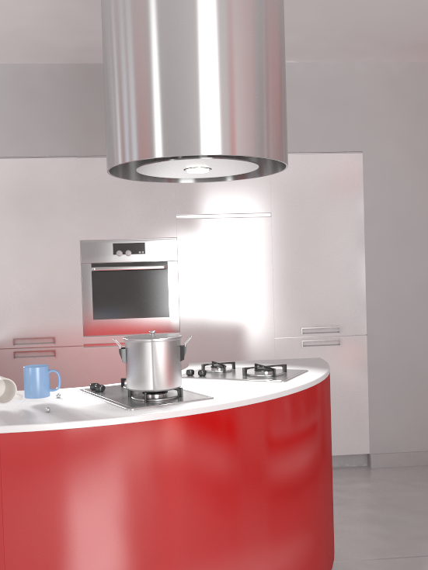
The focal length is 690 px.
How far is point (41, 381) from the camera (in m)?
2.189
